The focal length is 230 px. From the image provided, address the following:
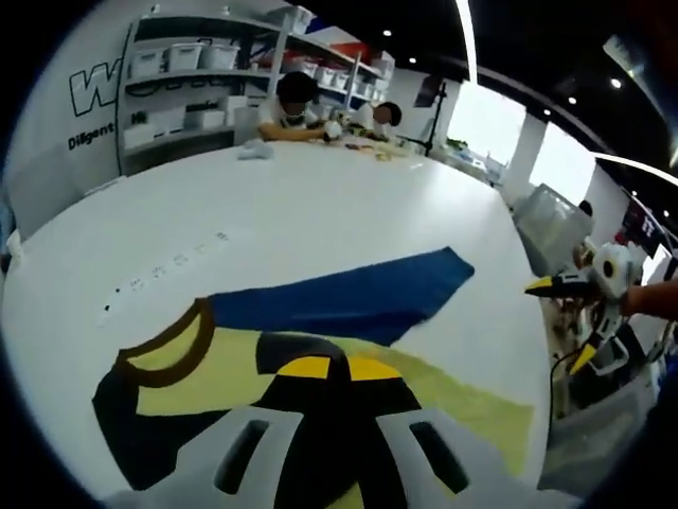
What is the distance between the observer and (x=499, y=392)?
0.191 m

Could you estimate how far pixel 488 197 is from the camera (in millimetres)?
1012

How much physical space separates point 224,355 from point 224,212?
300 millimetres

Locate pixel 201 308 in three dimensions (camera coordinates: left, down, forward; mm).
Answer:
(162, 62, 216)

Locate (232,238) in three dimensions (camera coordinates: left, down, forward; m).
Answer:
(0.180, -0.025, 0.335)

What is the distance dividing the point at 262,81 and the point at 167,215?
2.733m

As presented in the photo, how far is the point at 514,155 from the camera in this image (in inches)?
146.74

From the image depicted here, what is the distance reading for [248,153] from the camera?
699 mm

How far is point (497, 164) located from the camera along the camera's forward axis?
405.2 centimetres

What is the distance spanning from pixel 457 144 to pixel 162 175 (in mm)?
3836

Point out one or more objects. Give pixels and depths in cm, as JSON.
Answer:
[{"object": "blue sleeve", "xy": [350, 297], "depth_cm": 28.4}, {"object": "brown-trimmed collar", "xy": [170, 355], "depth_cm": 15.9}]

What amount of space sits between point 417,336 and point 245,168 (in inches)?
25.50

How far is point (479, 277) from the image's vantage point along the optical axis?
38.5 cm

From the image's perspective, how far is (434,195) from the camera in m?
0.734

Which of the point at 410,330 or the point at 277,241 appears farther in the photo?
the point at 277,241

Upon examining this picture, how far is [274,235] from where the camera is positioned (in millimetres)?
364

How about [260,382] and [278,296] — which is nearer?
[260,382]

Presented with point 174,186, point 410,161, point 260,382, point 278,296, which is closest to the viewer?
point 260,382
